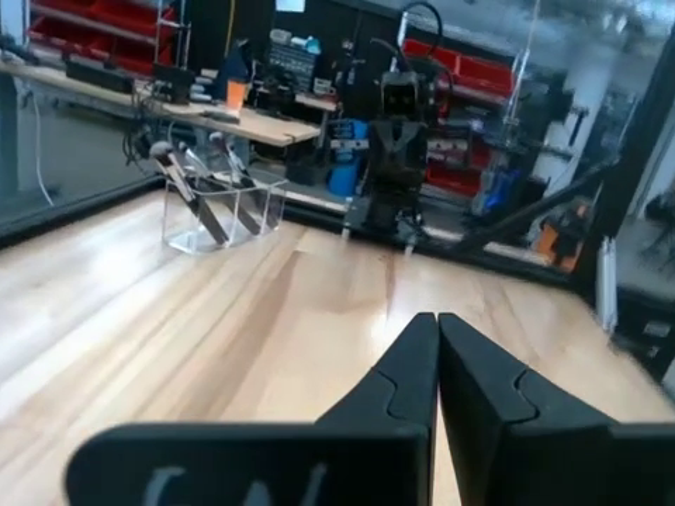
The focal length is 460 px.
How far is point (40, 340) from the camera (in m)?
0.345
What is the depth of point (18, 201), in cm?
228.4
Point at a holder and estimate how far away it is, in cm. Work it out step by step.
Pixel: (229, 212)
Edge pixels: (221, 172), (227, 247)
Size in pixels = sqrt((227 - 221)^2 + (247 - 172)^2) = 75 px
Physical size ≈ 10.0 cm
Depth = focal length * physical size / size in pixels = 460 * 10.0 / 75 = 61.3 cm
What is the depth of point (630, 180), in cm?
72.1
